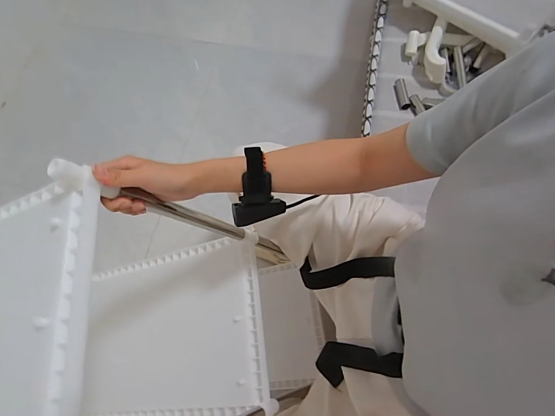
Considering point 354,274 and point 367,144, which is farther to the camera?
point 354,274

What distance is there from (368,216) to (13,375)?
48.8cm

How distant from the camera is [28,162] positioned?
4.573 ft

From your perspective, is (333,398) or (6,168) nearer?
(333,398)

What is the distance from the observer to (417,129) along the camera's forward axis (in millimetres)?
334

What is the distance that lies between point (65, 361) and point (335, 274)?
371mm

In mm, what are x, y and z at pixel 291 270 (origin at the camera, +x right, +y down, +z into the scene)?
(35, 161, 865)

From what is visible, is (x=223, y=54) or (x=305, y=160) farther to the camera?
(x=223, y=54)

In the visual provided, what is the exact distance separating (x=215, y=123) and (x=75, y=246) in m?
1.089

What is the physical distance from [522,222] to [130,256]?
102.1 centimetres

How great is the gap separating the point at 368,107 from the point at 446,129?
0.527 meters

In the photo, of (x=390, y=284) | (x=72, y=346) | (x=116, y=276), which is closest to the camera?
(x=72, y=346)

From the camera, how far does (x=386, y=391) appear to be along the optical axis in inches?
17.06

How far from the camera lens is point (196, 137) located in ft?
4.347

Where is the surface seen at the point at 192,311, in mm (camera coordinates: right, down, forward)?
(-148, 181, 585)

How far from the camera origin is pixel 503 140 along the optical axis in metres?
0.232

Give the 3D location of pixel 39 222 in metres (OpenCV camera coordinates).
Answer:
(-0.243, 0.015, 0.343)

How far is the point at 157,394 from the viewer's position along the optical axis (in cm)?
58.3

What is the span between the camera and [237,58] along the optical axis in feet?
4.746

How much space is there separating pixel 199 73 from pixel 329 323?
120.9 cm

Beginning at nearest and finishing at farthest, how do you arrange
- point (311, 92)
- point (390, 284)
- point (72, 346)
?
1. point (72, 346)
2. point (390, 284)
3. point (311, 92)

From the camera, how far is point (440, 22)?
84.1 cm

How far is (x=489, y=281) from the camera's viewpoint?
0.709 ft
